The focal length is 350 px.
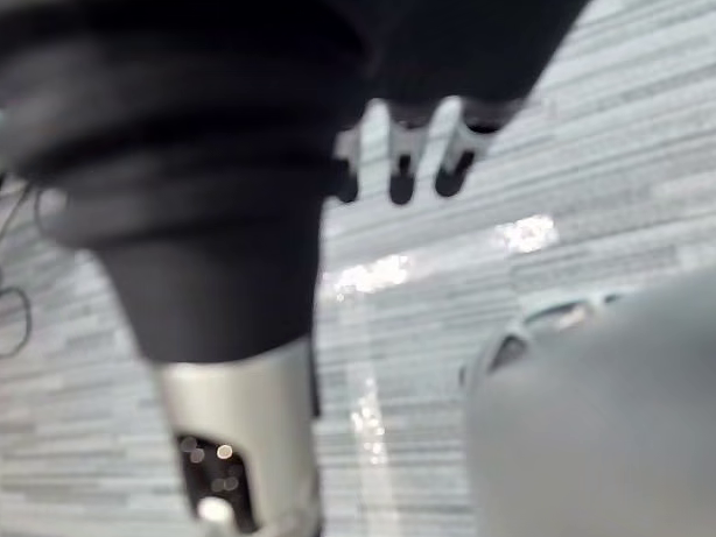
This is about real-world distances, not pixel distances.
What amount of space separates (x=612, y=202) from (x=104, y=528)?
1.179 metres

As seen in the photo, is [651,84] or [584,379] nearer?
[584,379]

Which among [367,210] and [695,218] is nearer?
[695,218]

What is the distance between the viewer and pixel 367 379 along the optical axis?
610 mm

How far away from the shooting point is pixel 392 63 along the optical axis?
69 millimetres

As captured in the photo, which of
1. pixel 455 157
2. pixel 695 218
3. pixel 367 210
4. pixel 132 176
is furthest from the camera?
pixel 367 210

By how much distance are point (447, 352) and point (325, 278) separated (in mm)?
267

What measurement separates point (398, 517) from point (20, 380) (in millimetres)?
1154

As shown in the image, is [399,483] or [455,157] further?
[399,483]

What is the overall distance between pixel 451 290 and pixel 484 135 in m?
0.482

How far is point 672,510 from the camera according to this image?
0.080 m

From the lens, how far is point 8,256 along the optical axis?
1.194m

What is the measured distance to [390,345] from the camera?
612mm

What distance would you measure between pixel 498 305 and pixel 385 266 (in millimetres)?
205

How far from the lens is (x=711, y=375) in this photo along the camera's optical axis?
9.3cm

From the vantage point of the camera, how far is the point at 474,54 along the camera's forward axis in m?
0.068

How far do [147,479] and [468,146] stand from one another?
0.912 m

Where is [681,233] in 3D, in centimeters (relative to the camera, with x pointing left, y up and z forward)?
(-45.8, 4.9, 50.9)

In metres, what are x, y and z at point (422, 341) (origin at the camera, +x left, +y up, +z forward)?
(-0.109, -0.125, 0.594)

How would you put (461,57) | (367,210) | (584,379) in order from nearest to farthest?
1. (461,57)
2. (584,379)
3. (367,210)

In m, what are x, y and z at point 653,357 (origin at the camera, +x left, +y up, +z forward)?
(-0.090, -0.027, 0.109)

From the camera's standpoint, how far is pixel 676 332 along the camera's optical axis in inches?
4.32

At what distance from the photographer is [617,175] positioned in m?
0.558
